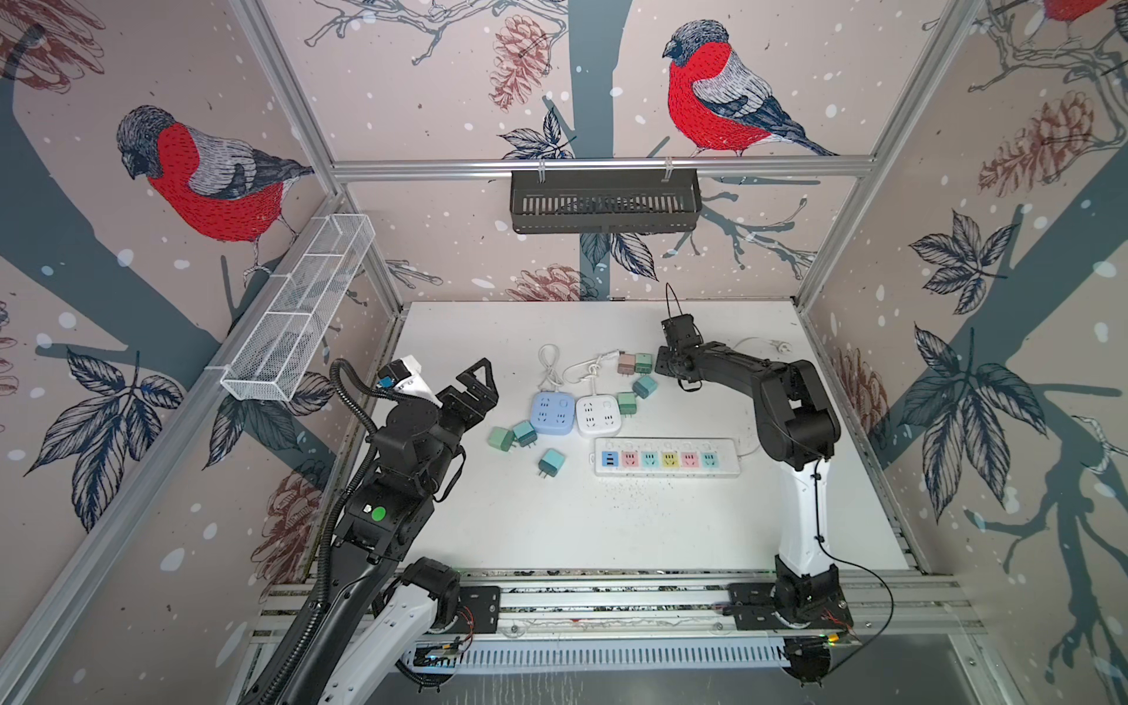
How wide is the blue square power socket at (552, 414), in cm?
10.3
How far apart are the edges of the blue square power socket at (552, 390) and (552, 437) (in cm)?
10.7
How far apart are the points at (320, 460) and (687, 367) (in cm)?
81.1
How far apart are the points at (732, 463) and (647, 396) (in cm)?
23.8
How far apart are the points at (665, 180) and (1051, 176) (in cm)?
59.3
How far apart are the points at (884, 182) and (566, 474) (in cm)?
95.2
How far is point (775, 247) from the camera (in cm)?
114.1
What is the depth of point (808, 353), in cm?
111.9
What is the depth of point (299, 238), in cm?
86.3
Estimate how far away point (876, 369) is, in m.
0.969
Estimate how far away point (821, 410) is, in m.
0.599
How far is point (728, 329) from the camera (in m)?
1.203
